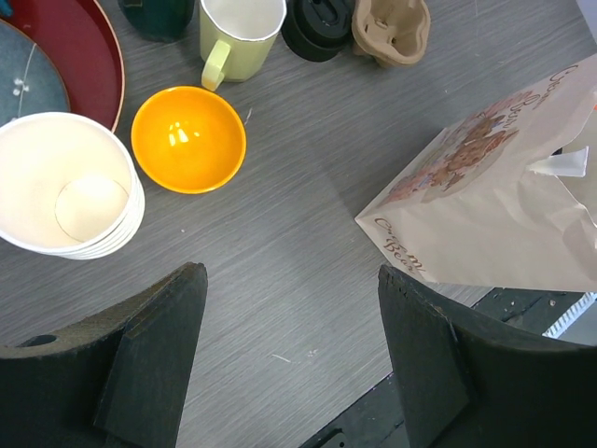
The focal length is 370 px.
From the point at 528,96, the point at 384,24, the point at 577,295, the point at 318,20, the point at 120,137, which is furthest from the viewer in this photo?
the point at 577,295

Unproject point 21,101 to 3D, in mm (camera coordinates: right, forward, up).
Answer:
(-278, 363, 125)

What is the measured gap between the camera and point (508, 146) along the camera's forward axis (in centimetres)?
30.3

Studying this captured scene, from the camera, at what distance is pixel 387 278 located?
134 mm

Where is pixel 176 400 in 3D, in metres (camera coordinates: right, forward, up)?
(-0.038, 0.112, -0.054)

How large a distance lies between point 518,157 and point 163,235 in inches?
13.68

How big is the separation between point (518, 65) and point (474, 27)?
10.1 cm

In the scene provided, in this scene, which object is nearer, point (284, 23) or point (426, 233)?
point (426, 233)

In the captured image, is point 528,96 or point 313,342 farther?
point 313,342

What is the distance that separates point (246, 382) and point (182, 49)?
1.302 feet

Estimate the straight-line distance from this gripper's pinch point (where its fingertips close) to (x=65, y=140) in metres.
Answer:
0.207

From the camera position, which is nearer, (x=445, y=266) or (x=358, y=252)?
(x=445, y=266)

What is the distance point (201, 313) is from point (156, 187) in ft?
1.001

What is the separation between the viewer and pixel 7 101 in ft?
1.183

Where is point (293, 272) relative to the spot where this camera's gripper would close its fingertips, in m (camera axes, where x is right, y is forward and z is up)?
(-0.004, 0.298, -0.038)

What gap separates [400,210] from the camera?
0.385 metres

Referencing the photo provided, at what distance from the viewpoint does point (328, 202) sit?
472 millimetres

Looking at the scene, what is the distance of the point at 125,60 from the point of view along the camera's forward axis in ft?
1.356

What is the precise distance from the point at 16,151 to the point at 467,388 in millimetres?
281

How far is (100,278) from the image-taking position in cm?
38.2

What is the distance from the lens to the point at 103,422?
7.0 cm

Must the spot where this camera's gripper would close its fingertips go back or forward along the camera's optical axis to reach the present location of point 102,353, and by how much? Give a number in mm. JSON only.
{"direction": "back", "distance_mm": 80}

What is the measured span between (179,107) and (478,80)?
1.525 feet

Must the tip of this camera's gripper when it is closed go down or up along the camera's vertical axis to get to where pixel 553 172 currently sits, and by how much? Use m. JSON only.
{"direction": "up", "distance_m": 0.052}

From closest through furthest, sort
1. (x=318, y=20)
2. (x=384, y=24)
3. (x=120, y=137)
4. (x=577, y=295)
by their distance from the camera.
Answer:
(x=120, y=137) < (x=318, y=20) < (x=384, y=24) < (x=577, y=295)

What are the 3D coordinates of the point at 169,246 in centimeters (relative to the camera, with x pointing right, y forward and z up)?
(-14.4, 40.6, -2.3)

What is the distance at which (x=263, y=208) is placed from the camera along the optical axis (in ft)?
1.458
